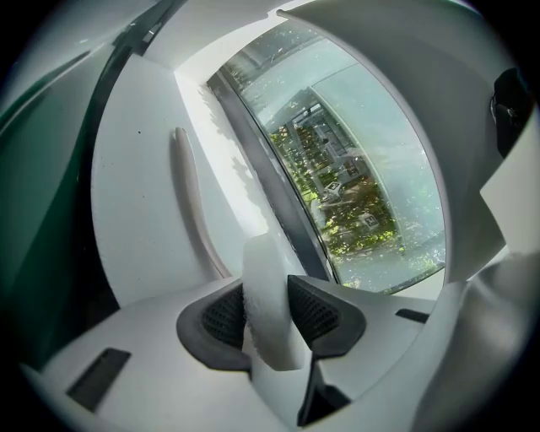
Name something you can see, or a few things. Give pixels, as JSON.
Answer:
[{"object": "ledge", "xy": [135, 202]}]

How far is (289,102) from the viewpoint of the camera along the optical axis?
1.413 feet

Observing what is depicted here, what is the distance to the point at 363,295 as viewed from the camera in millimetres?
51

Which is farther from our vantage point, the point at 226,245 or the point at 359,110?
the point at 359,110

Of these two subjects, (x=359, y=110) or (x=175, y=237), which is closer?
(x=175, y=237)

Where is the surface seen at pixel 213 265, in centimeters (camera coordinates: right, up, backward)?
(-5.8, -5.2, -12.3)

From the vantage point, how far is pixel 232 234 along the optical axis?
0.16 meters

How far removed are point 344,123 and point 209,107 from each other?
0.44 meters

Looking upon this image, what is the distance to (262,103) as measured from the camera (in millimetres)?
469

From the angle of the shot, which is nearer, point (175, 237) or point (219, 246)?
point (175, 237)

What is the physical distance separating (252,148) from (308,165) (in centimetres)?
24.2

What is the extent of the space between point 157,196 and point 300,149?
1.560 feet

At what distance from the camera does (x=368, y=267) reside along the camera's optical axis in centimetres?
37.0

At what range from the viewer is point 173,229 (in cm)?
9.5

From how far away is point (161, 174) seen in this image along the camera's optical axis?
0.10 metres

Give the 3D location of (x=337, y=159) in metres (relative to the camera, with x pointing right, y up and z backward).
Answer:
(0.238, 0.197, -0.401)

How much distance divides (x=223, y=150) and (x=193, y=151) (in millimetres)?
77

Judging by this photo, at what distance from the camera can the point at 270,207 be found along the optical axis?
0.28 metres
